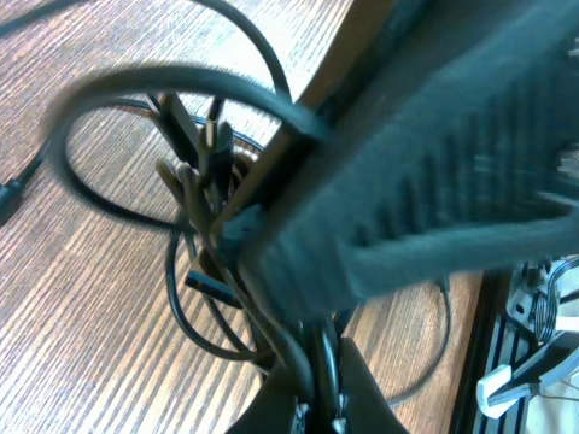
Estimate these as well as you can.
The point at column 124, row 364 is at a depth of 7.3 inches.
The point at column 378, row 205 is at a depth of 2.1 inches.
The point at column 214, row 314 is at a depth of 8.1 inches.
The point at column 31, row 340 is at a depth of 6.8 inches.
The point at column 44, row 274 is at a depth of 7.0 inches.
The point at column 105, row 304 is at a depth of 7.3 inches.
